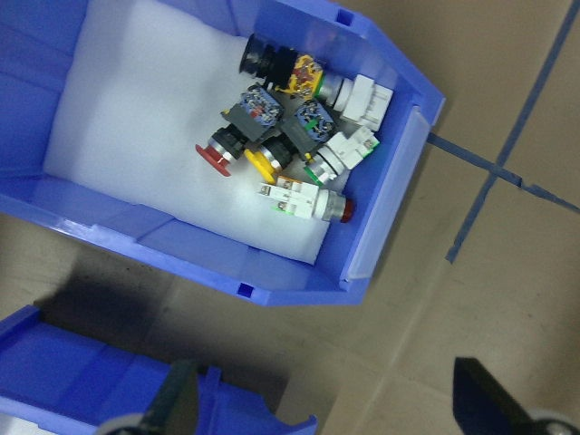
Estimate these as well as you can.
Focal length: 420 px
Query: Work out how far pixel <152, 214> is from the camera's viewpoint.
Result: About 376 mm from the camera.
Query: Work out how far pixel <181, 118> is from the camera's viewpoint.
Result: About 389 mm from the camera.
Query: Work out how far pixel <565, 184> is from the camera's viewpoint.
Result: About 423 mm from the camera.
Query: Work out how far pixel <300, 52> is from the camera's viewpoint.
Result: About 352 mm from the camera.
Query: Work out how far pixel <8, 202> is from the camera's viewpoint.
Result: About 278 mm from the camera.
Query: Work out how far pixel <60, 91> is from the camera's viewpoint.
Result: About 373 mm from the camera.
